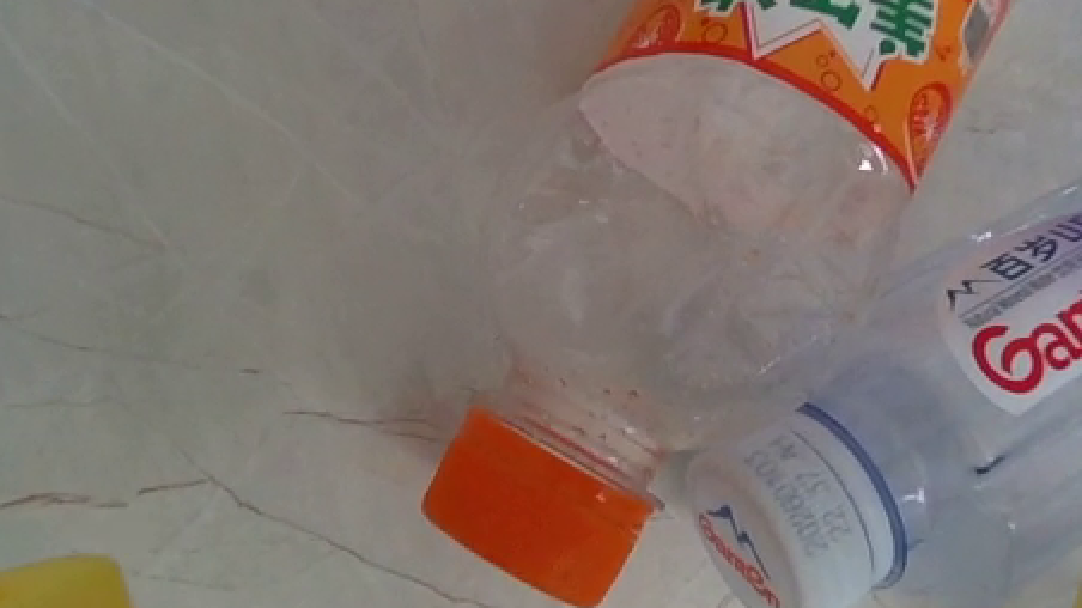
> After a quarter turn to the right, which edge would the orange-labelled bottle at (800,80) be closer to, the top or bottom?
Bottom
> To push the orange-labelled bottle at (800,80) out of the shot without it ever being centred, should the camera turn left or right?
Left
